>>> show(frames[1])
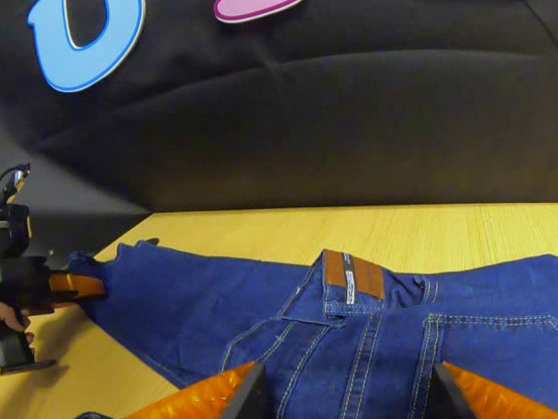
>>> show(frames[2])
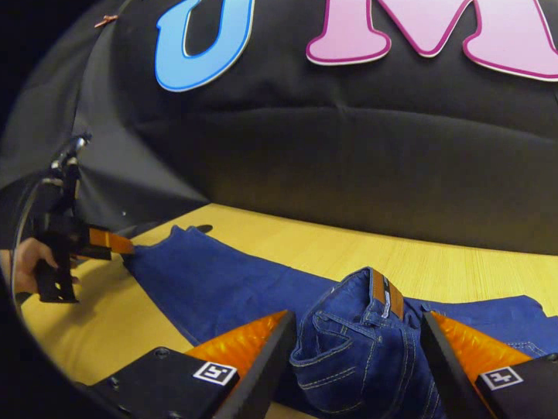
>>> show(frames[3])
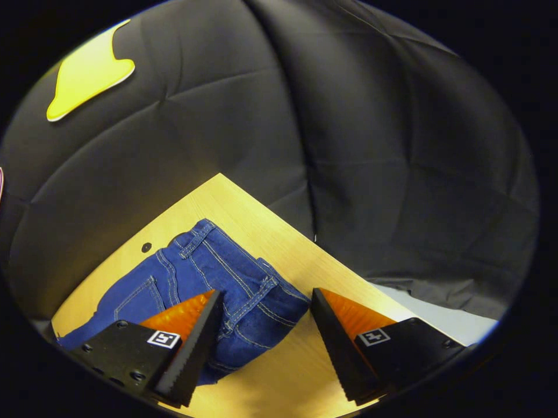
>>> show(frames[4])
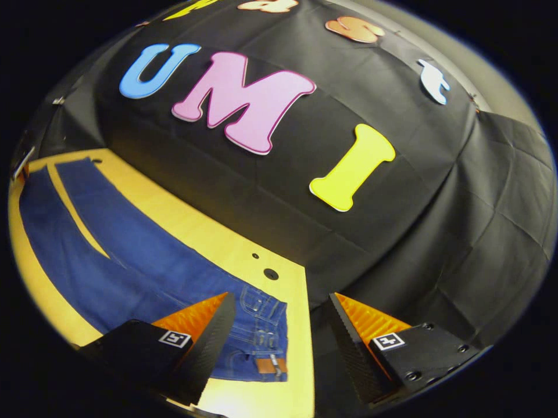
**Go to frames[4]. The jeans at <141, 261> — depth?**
About 31.4 centimetres

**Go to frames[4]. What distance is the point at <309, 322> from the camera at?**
About 44.0 centimetres

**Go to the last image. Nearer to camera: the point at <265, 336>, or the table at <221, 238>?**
The point at <265, 336>

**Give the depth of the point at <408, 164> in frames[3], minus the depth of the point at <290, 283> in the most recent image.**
-21.8 centimetres

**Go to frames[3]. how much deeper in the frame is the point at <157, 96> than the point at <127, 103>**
About 3.6 centimetres

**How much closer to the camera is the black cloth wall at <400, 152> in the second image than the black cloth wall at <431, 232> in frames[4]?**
23.6 centimetres

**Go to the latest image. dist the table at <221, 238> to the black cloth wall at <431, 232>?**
About 80.6 centimetres

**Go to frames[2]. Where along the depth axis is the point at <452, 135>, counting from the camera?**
About 25.8 centimetres

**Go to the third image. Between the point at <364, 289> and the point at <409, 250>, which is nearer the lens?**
The point at <364, 289>

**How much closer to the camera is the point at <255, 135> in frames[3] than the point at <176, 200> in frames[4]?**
21.1 centimetres

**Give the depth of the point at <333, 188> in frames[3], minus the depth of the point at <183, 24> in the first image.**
16.3 centimetres

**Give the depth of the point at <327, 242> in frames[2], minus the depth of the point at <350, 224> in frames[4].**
-16.7 centimetres

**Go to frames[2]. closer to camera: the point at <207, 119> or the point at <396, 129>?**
The point at <396, 129>

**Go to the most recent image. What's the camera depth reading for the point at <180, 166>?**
About 56.6 centimetres

